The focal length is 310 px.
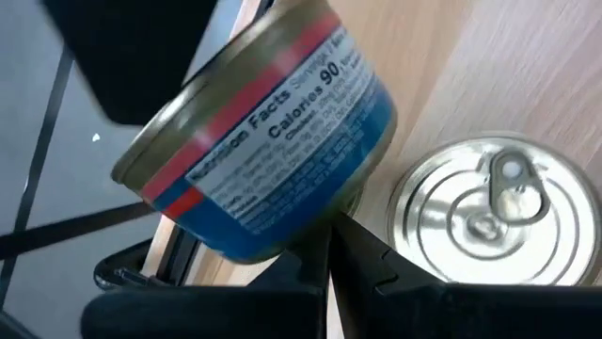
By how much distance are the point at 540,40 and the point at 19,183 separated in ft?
6.71

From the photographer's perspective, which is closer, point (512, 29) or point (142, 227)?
point (512, 29)

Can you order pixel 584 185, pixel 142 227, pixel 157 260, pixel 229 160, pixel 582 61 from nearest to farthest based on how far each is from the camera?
pixel 229 160
pixel 584 185
pixel 582 61
pixel 157 260
pixel 142 227

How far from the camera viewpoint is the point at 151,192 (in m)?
0.08

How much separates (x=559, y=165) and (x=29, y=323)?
7.119 feet

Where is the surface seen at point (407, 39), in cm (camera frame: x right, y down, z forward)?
(6.2, -7.9, 17.9)

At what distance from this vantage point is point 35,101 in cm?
143.8

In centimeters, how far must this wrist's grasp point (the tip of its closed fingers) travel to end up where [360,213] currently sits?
8.8

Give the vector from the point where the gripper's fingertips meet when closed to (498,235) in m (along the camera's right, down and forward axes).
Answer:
(0.079, 0.010, 0.028)

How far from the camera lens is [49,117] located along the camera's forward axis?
4.656 feet

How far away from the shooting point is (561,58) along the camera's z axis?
158 millimetres

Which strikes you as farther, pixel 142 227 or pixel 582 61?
pixel 142 227

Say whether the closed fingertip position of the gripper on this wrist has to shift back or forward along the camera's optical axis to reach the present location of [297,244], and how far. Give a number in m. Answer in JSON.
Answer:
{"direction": "back", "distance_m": 0.031}

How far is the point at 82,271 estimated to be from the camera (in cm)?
140.7

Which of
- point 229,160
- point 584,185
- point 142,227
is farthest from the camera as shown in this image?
point 142,227

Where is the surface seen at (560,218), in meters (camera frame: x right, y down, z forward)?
(0.111, 0.020, 0.130)

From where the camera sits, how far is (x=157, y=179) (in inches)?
3.01

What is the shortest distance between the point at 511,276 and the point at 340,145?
4.54 inches

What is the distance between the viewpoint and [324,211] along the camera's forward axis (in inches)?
3.30

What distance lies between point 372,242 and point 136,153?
0.06m

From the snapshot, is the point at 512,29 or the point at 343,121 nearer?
the point at 343,121

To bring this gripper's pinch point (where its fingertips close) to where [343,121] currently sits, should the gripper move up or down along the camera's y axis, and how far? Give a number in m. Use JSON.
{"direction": "up", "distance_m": 0.033}

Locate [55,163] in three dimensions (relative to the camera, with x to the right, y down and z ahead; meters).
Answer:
(-1.173, -0.042, 1.425)

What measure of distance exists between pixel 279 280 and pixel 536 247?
0.13 meters

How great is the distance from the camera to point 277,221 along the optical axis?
0.08 metres

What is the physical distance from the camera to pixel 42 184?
1.46 meters

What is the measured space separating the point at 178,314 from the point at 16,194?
2.05 m
